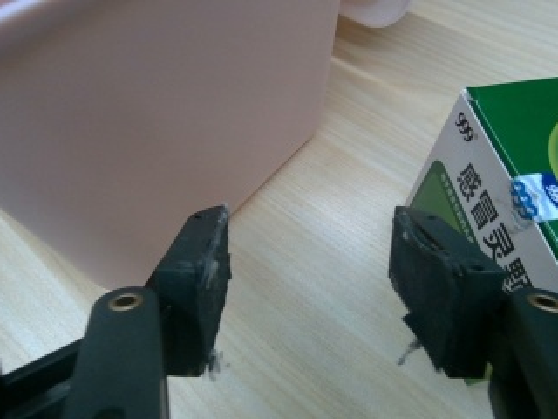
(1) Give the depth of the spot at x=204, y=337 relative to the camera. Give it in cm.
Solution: 7.5 cm
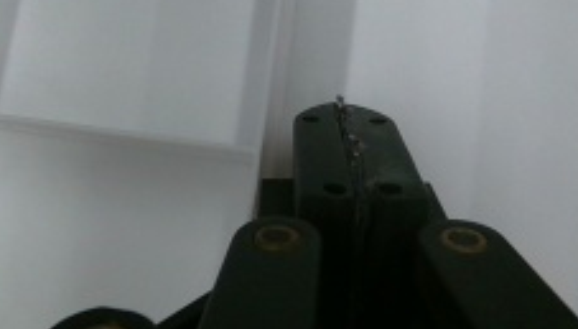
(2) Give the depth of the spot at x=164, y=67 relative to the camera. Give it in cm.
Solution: 15.9 cm
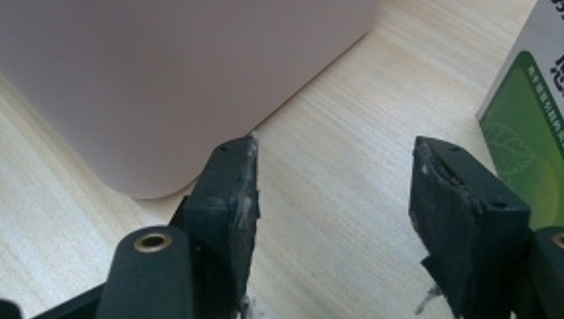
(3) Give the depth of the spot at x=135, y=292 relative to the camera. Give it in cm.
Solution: 5.9 cm
